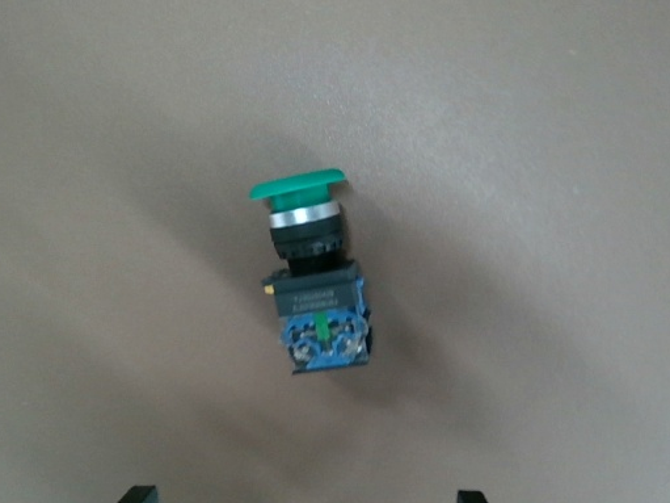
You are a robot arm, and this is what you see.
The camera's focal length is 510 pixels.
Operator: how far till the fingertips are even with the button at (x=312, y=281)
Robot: Around 4 cm.
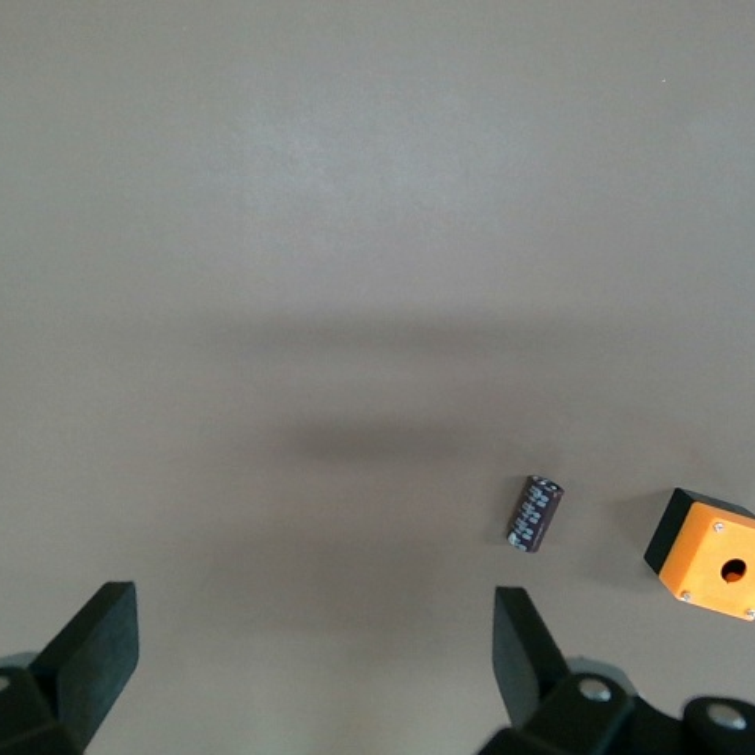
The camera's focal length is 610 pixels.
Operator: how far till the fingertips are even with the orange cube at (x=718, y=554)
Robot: Around 31 cm.
